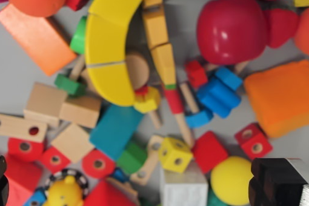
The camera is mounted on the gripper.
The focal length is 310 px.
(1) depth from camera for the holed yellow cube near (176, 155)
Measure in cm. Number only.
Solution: 40.0
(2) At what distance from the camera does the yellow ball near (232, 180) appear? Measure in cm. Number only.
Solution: 38.9
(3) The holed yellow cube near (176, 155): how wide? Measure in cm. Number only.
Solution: 4.3
